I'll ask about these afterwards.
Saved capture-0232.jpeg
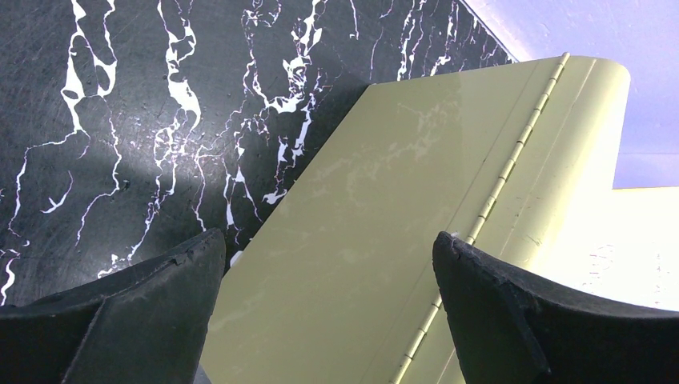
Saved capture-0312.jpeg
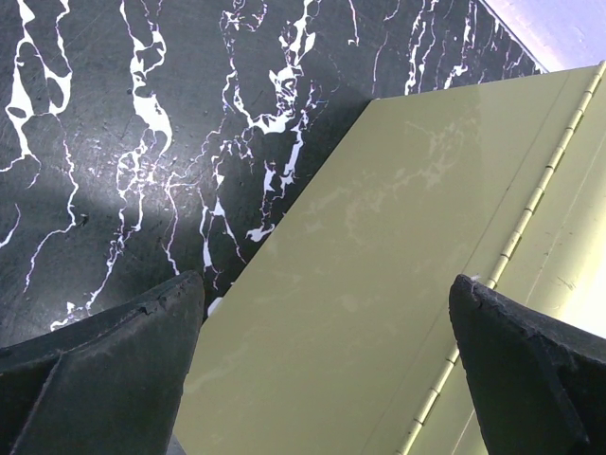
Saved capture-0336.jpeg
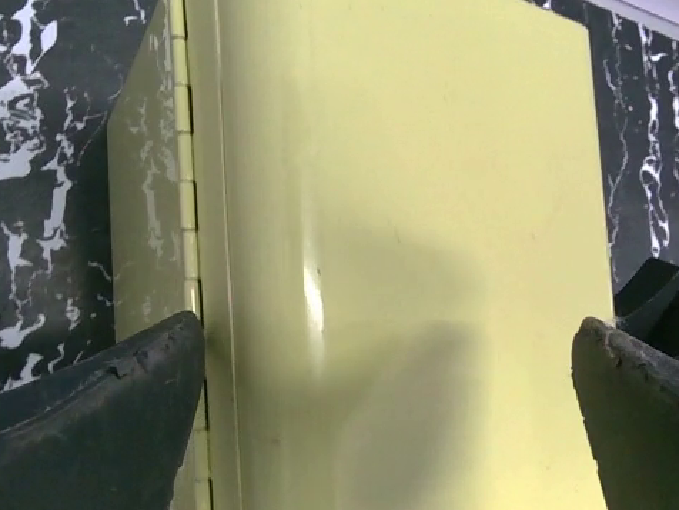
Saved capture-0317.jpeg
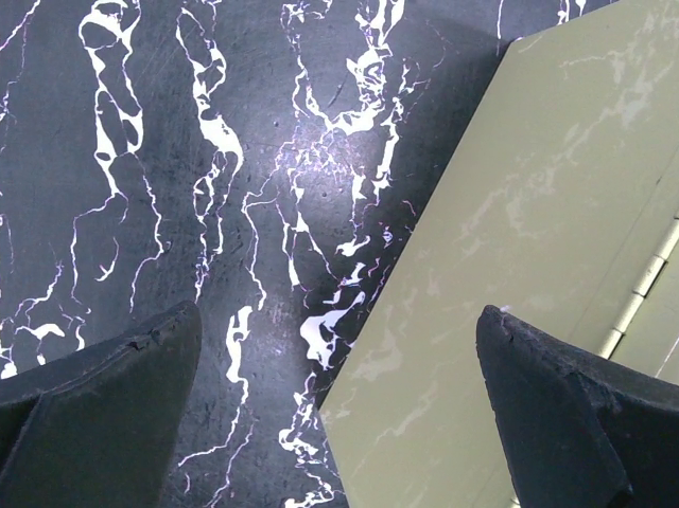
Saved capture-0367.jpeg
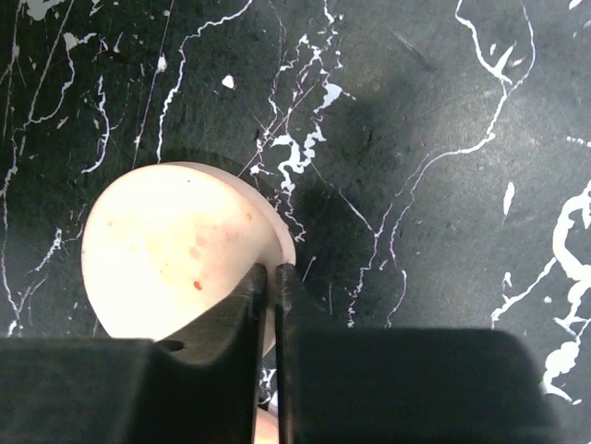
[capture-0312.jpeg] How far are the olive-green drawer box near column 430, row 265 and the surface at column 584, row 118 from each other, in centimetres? Going straight from the olive-green drawer box near column 430, row 265 to the surface at column 584, row 118 covers 10.2 cm.
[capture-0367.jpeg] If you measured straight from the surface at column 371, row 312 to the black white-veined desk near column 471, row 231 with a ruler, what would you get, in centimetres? As the crow flies, the surface at column 371, row 312 to the black white-veined desk near column 471, row 231 is 4.6 cm.
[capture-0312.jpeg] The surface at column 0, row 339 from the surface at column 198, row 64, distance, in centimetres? The surface at column 0, row 339 and the surface at column 198, row 64 are 18.6 cm apart.
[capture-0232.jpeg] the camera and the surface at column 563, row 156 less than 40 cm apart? Yes
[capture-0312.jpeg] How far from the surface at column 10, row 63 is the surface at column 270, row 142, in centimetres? The straight-line distance between the surface at column 270, row 142 and the surface at column 10, row 63 is 14.7 cm.
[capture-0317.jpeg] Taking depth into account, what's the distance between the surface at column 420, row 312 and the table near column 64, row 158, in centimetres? The distance from the surface at column 420, row 312 to the table near column 64, row 158 is 21.0 cm.
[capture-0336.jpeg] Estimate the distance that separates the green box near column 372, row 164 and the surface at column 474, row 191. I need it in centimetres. Between the green box near column 372, row 164 and the surface at column 474, row 191, the distance is 3.7 cm.
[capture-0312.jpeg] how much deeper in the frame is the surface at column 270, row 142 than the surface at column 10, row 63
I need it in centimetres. The surface at column 270, row 142 is farther from the camera than the surface at column 10, row 63 by 8.4 cm.
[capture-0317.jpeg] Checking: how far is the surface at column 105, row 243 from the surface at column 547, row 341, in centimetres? In the real scene, the surface at column 105, row 243 and the surface at column 547, row 341 are separated by 24.0 cm, point to point.
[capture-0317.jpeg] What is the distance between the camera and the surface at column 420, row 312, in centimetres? The distance between the lens and the surface at column 420, row 312 is 25.0 cm.
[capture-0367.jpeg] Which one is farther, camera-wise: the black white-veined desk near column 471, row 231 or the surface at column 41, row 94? Looking at the black white-veined desk near column 471, row 231 and the surface at column 41, row 94, the one further back is the surface at column 41, row 94.
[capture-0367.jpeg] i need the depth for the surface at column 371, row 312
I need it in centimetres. The z-distance from the camera to the surface at column 371, row 312 is 15.1 cm.
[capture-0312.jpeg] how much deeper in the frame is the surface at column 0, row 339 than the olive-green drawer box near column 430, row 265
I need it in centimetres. From the camera, the surface at column 0, row 339 is more distant than the olive-green drawer box near column 430, row 265 by 3.2 cm.
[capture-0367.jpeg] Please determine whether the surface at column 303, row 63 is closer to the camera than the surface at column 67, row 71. Yes
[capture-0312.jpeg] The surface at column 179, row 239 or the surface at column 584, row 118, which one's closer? Comparing the surface at column 584, row 118 with the surface at column 179, row 239, the nearer to the camera is the surface at column 584, row 118.
